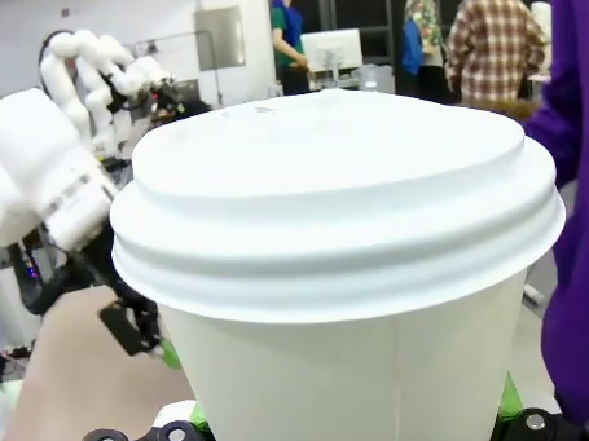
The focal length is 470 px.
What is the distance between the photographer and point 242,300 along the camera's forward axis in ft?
0.211

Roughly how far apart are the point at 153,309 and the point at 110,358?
0.250 meters

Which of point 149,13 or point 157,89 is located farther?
point 149,13

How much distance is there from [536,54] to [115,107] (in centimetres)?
261.8

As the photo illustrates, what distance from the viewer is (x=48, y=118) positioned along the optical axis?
16.90 inches

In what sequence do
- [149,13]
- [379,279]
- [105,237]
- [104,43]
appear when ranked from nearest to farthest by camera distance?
[379,279]
[105,237]
[104,43]
[149,13]

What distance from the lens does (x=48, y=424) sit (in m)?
0.526

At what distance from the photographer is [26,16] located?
206.21 inches

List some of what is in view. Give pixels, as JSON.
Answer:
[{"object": "white lid", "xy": [330, 199]}]

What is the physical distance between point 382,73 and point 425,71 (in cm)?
77.4

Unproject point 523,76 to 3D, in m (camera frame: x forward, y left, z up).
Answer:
(2.332, -1.263, 0.815)

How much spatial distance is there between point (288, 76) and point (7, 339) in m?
3.342

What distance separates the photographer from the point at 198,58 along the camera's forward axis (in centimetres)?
598.3

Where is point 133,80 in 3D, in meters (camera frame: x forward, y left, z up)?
(2.045, 0.751, 0.648)

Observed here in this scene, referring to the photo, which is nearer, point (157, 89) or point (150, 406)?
point (150, 406)

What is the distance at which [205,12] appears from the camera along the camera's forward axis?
5803mm

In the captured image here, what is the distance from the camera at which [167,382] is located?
23.48 inches

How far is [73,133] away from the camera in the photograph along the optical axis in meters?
0.447
